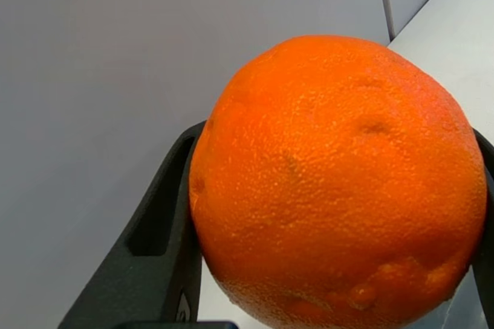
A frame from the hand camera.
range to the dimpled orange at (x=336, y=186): 3 in
